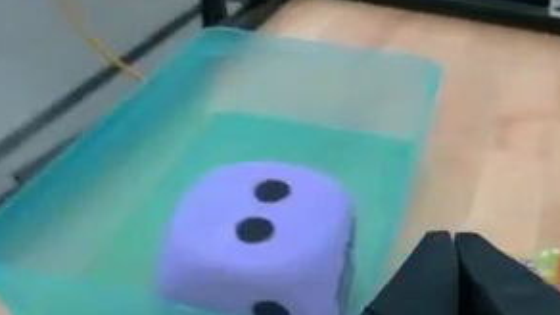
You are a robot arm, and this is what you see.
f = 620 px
What's the camera depth reading for point (413, 102) (centimetres)?
45.9 centimeters
For this image, determine the depth of point (317, 279). In centimetres, please.
26.8 centimeters
Identify the one closer to the camera: point (422, 10) or point (256, 72).
Point (256, 72)
For my depth test, please say which of point (432, 77) and point (302, 256) is the farther object.
Point (432, 77)
How far does point (317, 279) sit from point (413, 102) (centimetres)?
22.8 centimeters
Report the depth value at point (409, 154). In centimetres, please.
45.1 centimeters
